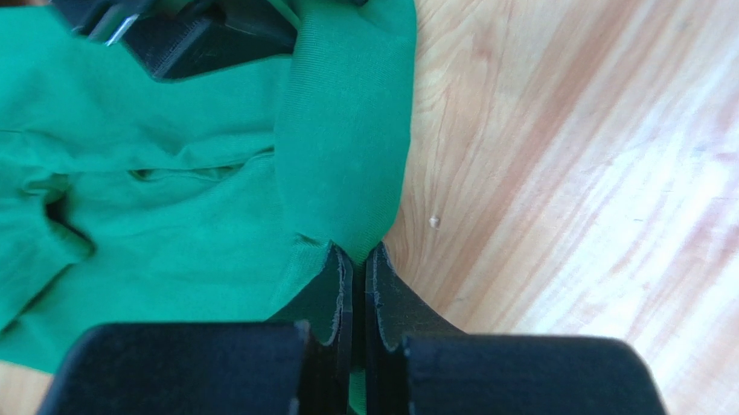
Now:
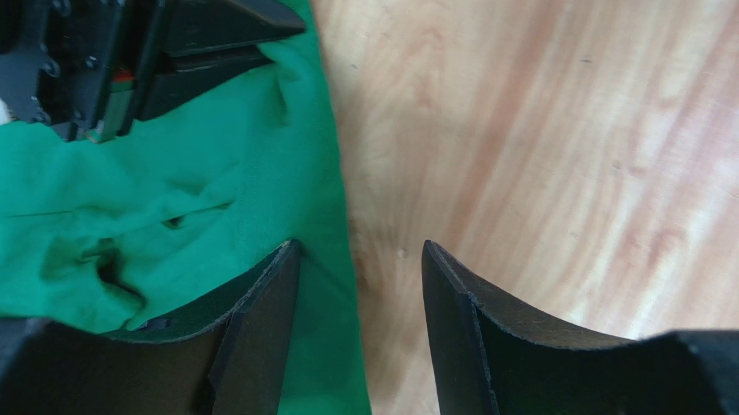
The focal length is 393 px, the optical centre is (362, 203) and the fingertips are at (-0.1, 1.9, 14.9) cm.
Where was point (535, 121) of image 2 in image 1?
[613, 90]
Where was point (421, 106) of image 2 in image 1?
[479, 58]
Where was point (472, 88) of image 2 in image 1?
[543, 44]
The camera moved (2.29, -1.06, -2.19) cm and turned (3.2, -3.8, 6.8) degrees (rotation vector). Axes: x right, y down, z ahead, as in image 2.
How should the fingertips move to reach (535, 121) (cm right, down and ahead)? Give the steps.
Same point in image 1: (613, 90)
Lens distortion: small
Corrected for the turn = (613, 90) rotated by (-3.2, 3.8, -6.8) degrees = (632, 78)
Parallax in x = 632 − 535 = 97 px
Pixels from centre = 632 − 362 = 270 px
Depth = (focal length × move right − pixels from centre × move ahead) ÷ parallax = (393 × 2.29 − 270 × (-2.19)) ÷ 97 = (899.97 − (-591.3)) ÷ 97 = 1491.27 ÷ 97 = 15.4 cm
Right of the camera = (x − centre x) × depth ÷ focal length = (535 − 362) × 15.4 ÷ 393 = 6.8 cm
Down from the camera = (y − centre y) × depth ÷ focal length = (121 − 203) × 15.4 ÷ 393 = -3.2 cm
Offset = (right, down, depth) − fingertips = (6.8, -3.2, 15.4) − (-0.1, 1.9, 14.9) = (6.9, -5.1, 0.5) cm
Would closing now pinch that exact spot? no
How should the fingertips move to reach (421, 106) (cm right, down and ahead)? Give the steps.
Same point in image 1: (479, 58)
Lens distortion: small
Corrected for the turn = (479, 58) rotated by (-3.2, 3.8, -6.8) degrees = (488, 65)
Parallax in x = 488 − 421 = 67 px
Pixels from centre = 488 − 362 = 126 px
Depth = (focal length × move right − pixels from centre × move ahead) ÷ parallax = (393 × 2.29 − 126 × (-2.19)) ÷ 67 = (899.97 − (-275.94)) ÷ 67 = 1175.91 ÷ 67 = 17.6 cm
Right of the camera = (x − centre x) × depth ÷ focal length = (421 − 362) × 17.6 ÷ 393 = 2.6 cm
Down from the camera = (y − centre y) × depth ÷ focal length = (106 − 203) × 17.6 ÷ 393 = -4.3 cm
Offset = (right, down, depth) − fingertips = (2.6, -4.3, 17.6) − (-0.1, 1.9, 14.9) = (2.7, -6.2, 2.7) cm
Would closing now pinch that exact spot? no
